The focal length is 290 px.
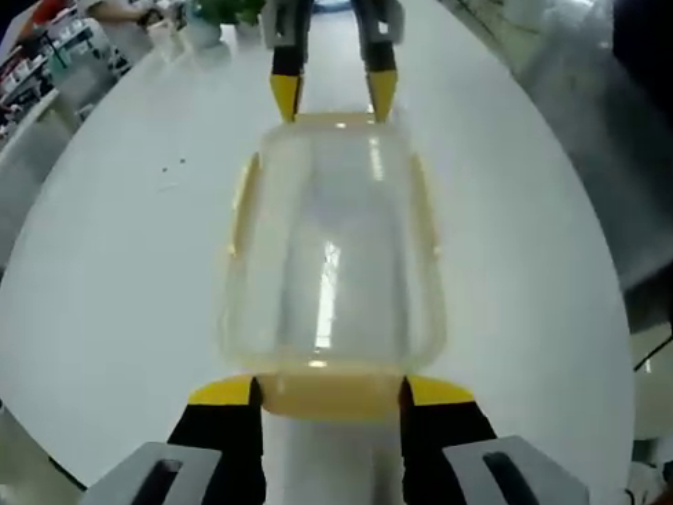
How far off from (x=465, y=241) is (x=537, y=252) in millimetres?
87

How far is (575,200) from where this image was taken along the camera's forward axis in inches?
11.04

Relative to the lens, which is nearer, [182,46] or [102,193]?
[102,193]

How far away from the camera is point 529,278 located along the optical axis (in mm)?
248

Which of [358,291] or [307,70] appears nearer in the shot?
[358,291]

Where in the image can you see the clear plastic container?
(330, 255)

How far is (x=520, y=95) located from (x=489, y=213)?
0.300m

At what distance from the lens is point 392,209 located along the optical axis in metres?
0.242

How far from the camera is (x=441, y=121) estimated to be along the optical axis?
36.3 centimetres

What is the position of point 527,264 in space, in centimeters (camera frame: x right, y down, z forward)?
(19.8, 1.5, 25.5)

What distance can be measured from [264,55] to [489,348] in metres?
0.688

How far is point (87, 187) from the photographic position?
419 mm

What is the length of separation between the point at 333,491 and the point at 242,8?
3.074 feet

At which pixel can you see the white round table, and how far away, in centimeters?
[99,255], 32.9 centimeters

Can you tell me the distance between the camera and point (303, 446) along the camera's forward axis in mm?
207

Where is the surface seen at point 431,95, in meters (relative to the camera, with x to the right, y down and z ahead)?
(0.152, -0.245, 0.395)

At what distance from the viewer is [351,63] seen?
46.6cm

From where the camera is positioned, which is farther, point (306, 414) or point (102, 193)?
point (102, 193)

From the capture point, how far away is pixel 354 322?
0.694ft
